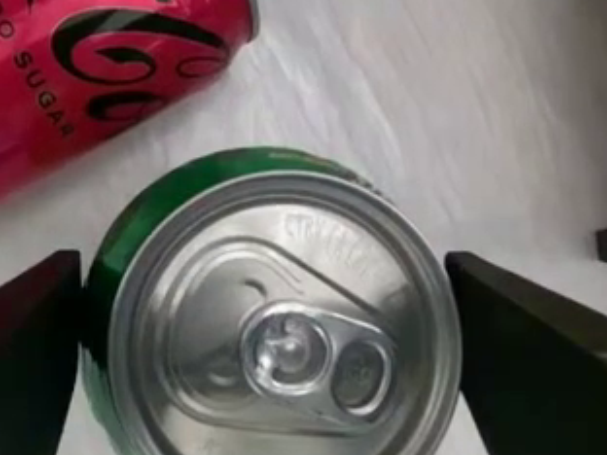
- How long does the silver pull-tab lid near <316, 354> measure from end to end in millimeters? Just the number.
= 24
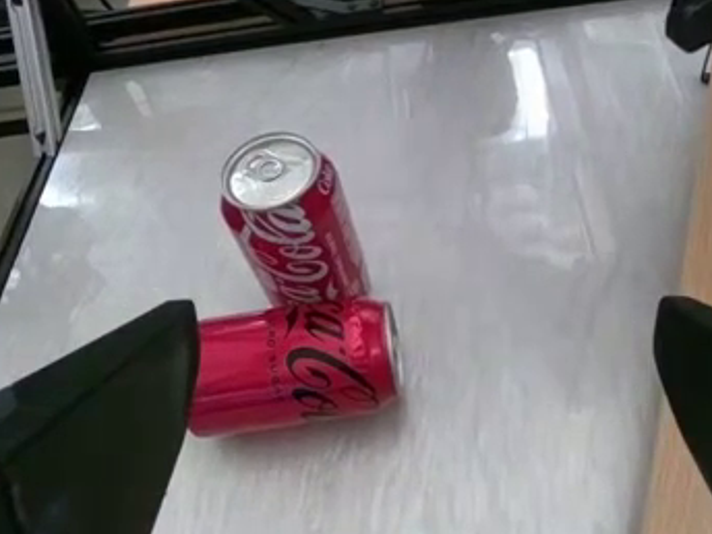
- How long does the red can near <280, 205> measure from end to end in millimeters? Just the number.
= 94
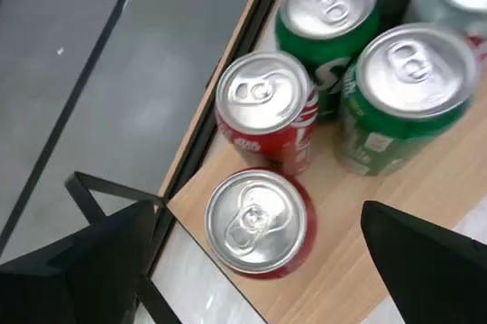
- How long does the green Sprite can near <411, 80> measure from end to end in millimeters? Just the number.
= 123
